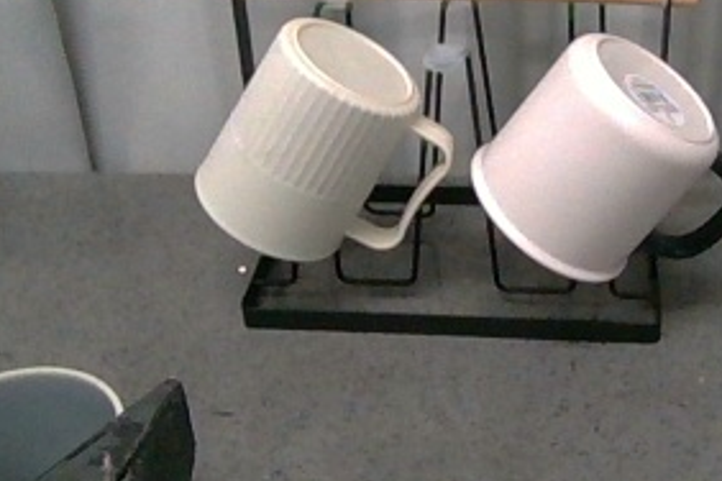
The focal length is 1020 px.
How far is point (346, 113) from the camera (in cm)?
46.2
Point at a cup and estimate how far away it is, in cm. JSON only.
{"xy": [328, 108], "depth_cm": 46.0}
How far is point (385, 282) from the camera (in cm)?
57.8
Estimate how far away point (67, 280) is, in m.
0.589
